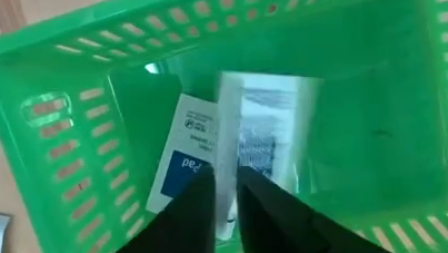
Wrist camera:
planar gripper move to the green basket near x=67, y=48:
48 millimetres to the left, then 39 millimetres up
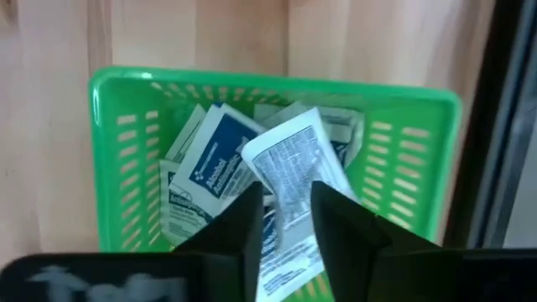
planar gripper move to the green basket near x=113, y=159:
72 millimetres to the left, then 14 millimetres up
